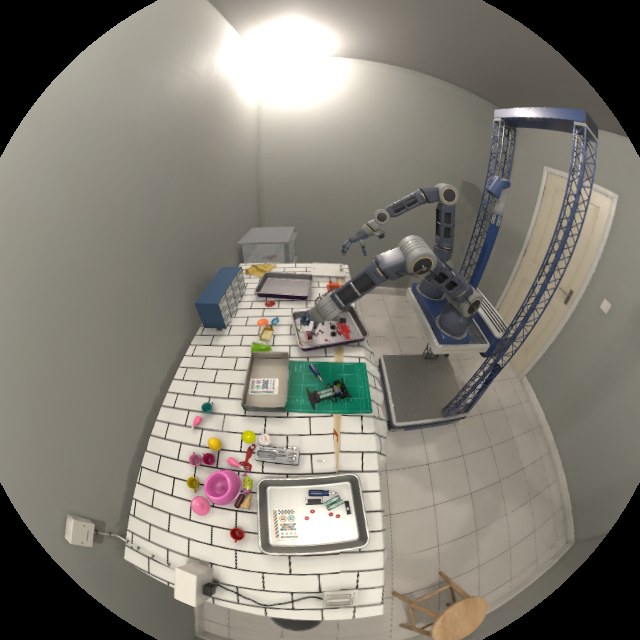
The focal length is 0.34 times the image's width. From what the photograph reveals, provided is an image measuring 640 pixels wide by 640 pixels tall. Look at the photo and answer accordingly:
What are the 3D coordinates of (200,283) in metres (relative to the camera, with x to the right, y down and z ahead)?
(-0.620, -0.189, 0.993)

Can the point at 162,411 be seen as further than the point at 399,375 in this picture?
No

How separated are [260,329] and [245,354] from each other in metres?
0.15

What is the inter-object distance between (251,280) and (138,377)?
2.883 ft

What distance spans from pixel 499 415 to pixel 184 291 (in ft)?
7.91

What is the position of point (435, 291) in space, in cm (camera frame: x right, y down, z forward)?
(57.1, -14.1, 95.8)

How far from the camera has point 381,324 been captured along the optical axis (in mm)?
2136

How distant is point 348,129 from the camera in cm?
138.4

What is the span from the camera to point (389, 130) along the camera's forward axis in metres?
1.35

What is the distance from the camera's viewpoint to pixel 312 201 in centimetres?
186.9

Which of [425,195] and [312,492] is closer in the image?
[312,492]

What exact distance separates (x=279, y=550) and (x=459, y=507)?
128.8cm

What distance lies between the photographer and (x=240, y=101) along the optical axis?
0.90 meters

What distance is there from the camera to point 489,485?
86.6 cm

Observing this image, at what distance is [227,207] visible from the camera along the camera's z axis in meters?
1.19

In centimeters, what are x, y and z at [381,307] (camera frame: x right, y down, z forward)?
(68.9, -14.0, 235.2)

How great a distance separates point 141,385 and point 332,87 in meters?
2.44

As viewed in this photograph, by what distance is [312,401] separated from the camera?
690mm

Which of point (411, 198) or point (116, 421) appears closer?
point (116, 421)

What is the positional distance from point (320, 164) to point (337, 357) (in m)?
1.75

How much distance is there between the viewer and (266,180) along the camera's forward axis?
1.72 meters

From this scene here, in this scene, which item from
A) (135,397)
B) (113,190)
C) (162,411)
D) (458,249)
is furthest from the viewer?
(458,249)

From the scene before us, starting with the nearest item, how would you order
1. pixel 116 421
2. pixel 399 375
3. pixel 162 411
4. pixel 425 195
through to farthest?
pixel 116 421, pixel 162 411, pixel 425 195, pixel 399 375
